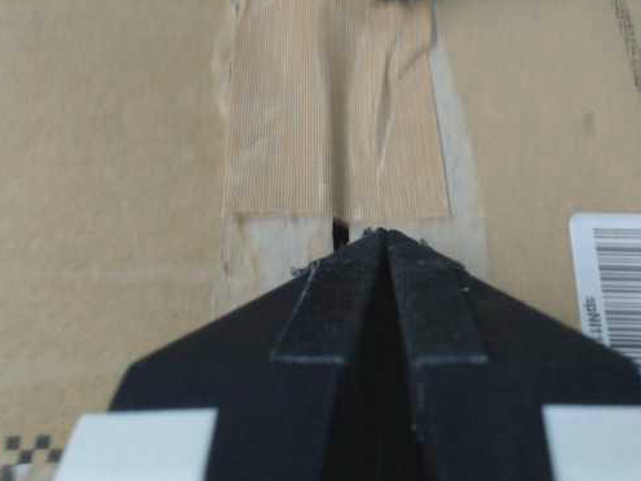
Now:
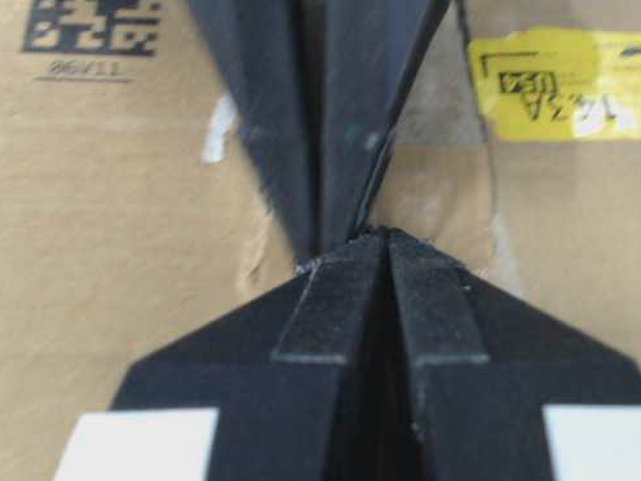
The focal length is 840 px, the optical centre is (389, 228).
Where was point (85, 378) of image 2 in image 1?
[86, 141]
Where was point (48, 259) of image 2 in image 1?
[54, 54]
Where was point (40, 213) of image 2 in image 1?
[48, 20]
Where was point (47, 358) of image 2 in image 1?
[54, 126]
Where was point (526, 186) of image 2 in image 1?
[461, 5]
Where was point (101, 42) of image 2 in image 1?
out of view
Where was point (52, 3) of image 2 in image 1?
out of view
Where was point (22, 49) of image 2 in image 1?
out of view
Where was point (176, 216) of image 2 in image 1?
[162, 23]
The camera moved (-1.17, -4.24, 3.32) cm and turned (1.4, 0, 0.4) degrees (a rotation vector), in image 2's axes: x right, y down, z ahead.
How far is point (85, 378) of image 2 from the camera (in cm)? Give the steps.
In image 1: (86, 141)
Lens distortion: small
Corrected for the turn = (86, 141) rotated by (-1.4, 0, -0.4) degrees = (86, 164)
Parallax in y = 164 - 378 = -214 px
Pixels from centre = 164 - 228 = -64 px
Depth = (focal length × move down - pixels from centre × move ahead) / parallax = (840 × (-4.24) - (-64) × 3.32) / (-214) = (-3561.6 - (-212.48)) / (-214) = -3349.12 / (-214) = 15.7 cm
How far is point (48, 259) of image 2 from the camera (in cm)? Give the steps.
In image 1: (54, 54)
Lens distortion: small
Corrected for the turn = (54, 54) rotated by (-1.4, 0, -0.4) degrees = (54, 78)
Parallax in y = 78 - 259 = -181 px
Pixels from centre = 78 - 228 = -150 px
Depth = (focal length × move down - pixels from centre × move ahead) / parallax = (840 × (-4.24) - (-150) × 3.32) / (-181) = (-3561.6 - (-498)) / (-181) = -3063.6 / (-181) = 16.9 cm
